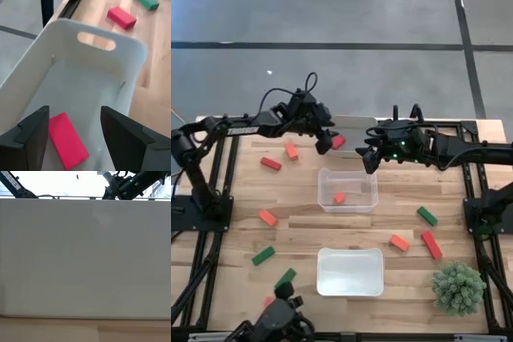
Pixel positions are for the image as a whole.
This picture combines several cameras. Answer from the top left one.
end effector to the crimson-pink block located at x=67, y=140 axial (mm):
50
